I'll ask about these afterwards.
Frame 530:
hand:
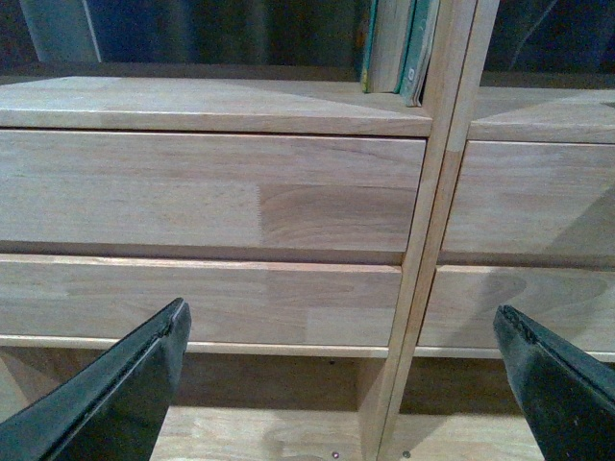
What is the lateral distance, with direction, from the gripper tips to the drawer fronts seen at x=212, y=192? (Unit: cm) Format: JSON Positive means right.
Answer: {"right_cm": -10.7}
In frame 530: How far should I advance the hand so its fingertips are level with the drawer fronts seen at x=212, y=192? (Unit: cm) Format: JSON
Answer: {"value_cm": 29.3}
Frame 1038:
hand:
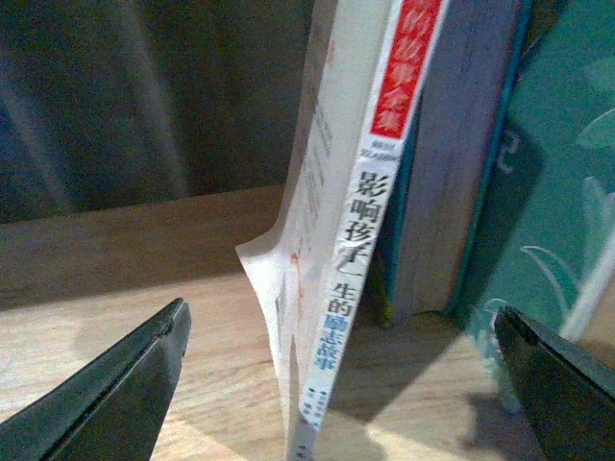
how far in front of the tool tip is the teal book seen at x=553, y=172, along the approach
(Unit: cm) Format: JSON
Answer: {"value_cm": 5.0}
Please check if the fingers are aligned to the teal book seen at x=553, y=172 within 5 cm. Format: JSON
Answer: {"value": false}
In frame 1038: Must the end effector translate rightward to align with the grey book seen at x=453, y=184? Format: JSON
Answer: {"value": true}
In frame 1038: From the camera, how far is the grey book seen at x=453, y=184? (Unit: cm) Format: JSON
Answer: {"value_cm": 17.2}
